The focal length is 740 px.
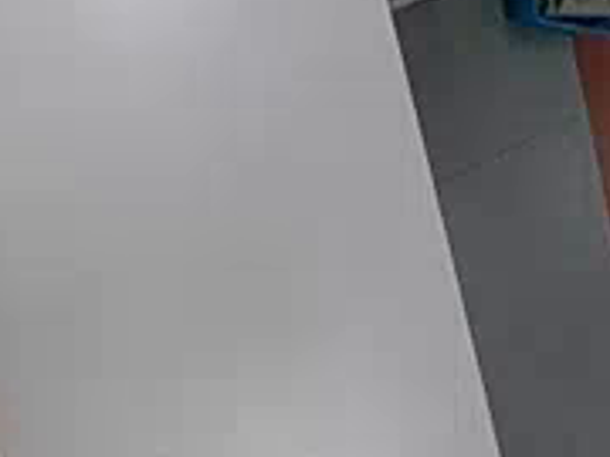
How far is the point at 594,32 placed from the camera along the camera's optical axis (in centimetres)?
183.5

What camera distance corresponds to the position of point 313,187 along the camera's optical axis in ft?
0.916

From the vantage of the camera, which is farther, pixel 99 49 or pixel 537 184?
pixel 537 184

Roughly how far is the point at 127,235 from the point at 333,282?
88 millimetres

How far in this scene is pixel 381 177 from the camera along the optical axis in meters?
0.302

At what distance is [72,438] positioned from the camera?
0.210 meters

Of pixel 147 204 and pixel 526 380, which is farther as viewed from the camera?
pixel 526 380

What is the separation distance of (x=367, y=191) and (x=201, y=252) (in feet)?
0.263

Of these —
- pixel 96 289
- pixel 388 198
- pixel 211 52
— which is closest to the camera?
pixel 96 289

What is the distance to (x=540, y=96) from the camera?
182.6 centimetres

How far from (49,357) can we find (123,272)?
0.036 metres

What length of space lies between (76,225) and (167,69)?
6.1cm

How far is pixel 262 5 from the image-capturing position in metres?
0.268

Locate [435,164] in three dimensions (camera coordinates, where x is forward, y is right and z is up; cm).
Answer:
(157.8, 24.9, 12.5)

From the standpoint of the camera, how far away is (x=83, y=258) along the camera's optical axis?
216mm

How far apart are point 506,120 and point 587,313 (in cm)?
52.5

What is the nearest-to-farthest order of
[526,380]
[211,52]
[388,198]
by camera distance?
[211,52] → [388,198] → [526,380]

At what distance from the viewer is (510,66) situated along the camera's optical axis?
1.756 meters

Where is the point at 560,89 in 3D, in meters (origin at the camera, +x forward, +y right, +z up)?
(1.879, 0.567, 0.312)

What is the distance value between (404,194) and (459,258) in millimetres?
1330

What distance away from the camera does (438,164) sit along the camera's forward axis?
158.4 centimetres

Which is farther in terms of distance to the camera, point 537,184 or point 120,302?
point 537,184

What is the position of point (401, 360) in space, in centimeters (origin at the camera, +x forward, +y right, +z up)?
(30.4, 3.7, -5.3)
